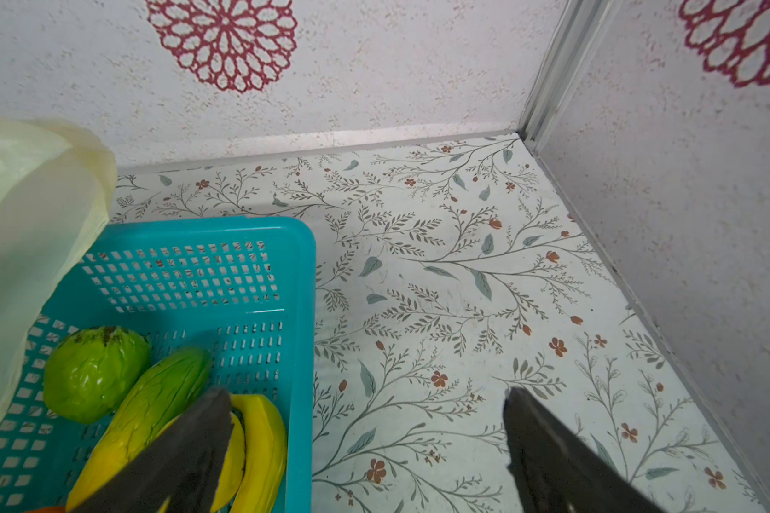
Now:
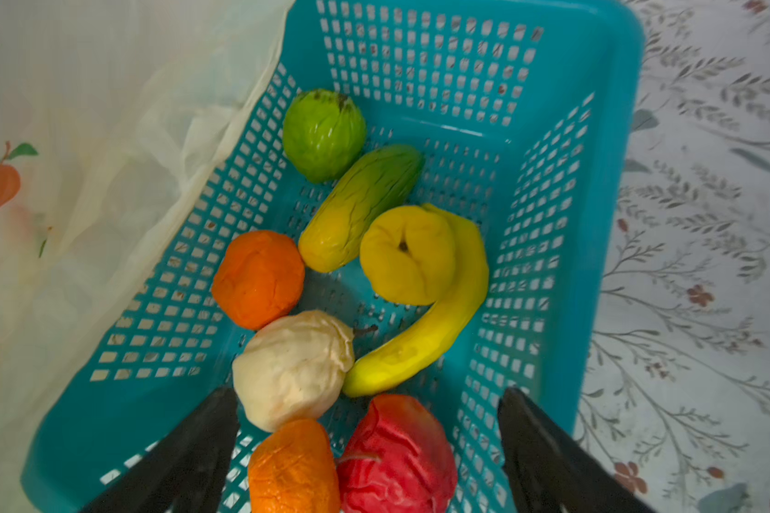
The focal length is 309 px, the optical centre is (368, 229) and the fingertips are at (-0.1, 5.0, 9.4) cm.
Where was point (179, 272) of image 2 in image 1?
out of view
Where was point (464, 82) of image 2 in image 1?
[231, 280]
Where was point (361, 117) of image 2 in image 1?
[135, 339]
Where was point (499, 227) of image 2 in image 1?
[290, 384]
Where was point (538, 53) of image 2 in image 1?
[268, 254]
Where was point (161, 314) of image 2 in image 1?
out of view
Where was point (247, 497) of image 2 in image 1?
out of view
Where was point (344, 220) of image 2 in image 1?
[120, 455]
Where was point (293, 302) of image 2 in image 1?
out of view
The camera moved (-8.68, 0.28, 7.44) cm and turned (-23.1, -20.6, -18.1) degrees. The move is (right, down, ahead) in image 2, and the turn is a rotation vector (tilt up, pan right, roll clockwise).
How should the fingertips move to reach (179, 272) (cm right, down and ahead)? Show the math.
Match in image 1: out of view, so can't triangulate
Depth ≈ 22.5 cm
Right of the camera ≈ -13.8 cm
Down from the camera ≈ 2.9 cm
Offset = (right, down, depth) - fingertips = (-13.8, 2.9, 22.5) - (-0.1, 5.0, 9.4) = (-13.7, -2.1, 13.1) cm
Between the fingers? no
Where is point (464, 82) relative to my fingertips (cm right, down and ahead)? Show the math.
Match in image 1: (231, 280)
Lens distortion: small
Without the rotation = (231, 280) rotated by (23.1, 20.6, 18.1) degrees = (358, 129)
Shift in x = 358 - 464 = -106 px
Pixels from centre = 358 - 368 = -10 px
Depth = (focal length × move right - pixels from centre × move ahead) / shift = (309 × (-8.68) - (-10) × 7.44) / (-106) = (-2682.12 - (-74.4)) / (-106) = -2607.72 / (-106) = 24.6 cm
Right of the camera ≈ 7.6 cm
Down from the camera ≈ -11.0 cm
Offset = (right, down, depth) - fingertips = (7.6, -11.0, 24.6) - (-0.1, 5.0, 9.4) = (7.7, -16.0, 15.2) cm
Between the fingers? no
